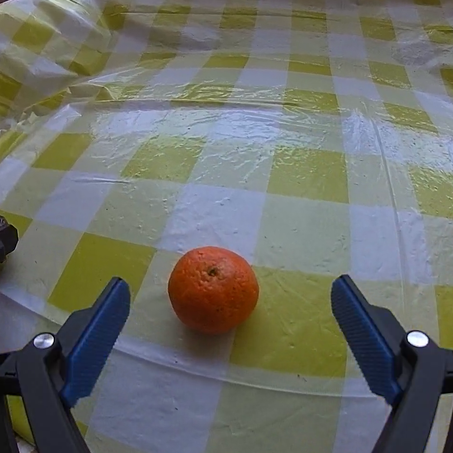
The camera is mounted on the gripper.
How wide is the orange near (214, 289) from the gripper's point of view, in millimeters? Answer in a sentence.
The width across the orange near (214, 289) works out to 40 mm.
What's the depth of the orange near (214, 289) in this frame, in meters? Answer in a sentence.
In this image, the depth of the orange near (214, 289) is roughly 0.118 m.
